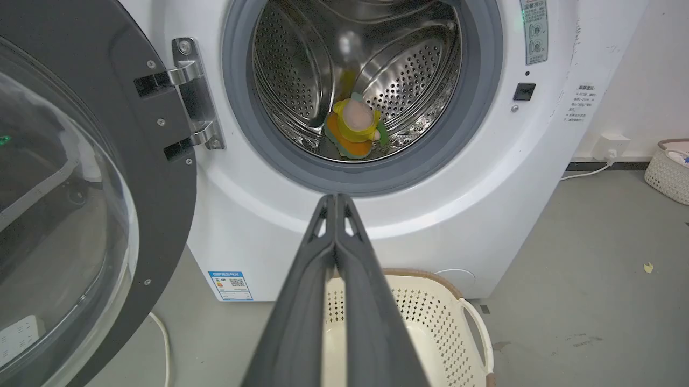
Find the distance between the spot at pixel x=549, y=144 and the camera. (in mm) 348 millimetres
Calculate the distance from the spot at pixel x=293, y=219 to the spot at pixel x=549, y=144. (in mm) 398 millimetres
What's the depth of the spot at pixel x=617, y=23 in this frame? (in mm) 261 millimetres
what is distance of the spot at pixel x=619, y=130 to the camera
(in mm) 917 millimetres
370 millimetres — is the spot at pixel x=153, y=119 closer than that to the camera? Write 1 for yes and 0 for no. 1
